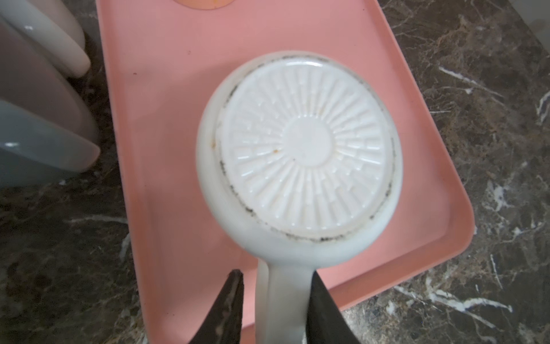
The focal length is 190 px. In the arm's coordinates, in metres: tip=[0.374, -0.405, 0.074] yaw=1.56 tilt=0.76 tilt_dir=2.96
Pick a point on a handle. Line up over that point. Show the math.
Handle: at (283, 282)
Going straight down, the gripper lands at: (271, 283)
Offset right in the image ≈ 0.000 m
Offset up in the image ≈ 0.006 m
Image right, in the arm's axes = (cos(yaw), sin(yaw)) = (cos(1.56), sin(1.56)) = (0.011, 1.000)
Image up, in the arm's axes = (-sin(yaw), cos(yaw)) = (-1.000, 0.011)
Move = offset right × image right + offset up × image up = 0.000 × (0.011, 1.000) + 0.006 × (-1.000, 0.011) = (-0.006, 0.000) m
Goal = tip + move = (0.374, -0.405) + (-0.006, 0.000) = (0.368, -0.405) m
Distance to move = √((-0.006)² + 0.000²) = 0.006 m
Already lined up (within 0.02 m)? 0.006 < 0.02, so yes
